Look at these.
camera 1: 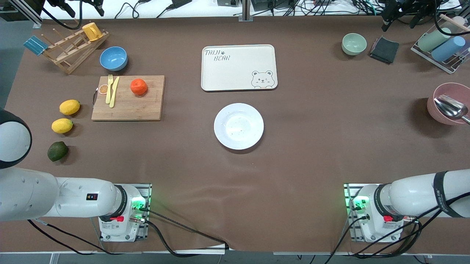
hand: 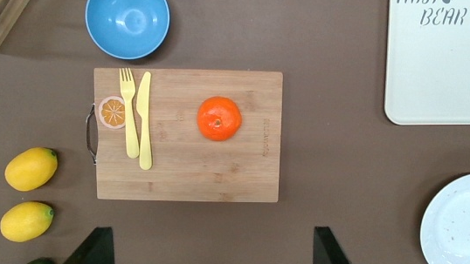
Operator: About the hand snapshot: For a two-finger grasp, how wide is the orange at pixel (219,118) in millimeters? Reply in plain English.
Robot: My estimate is 73mm.
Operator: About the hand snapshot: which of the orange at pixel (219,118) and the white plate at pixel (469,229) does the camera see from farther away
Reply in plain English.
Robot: The white plate lies farther out.
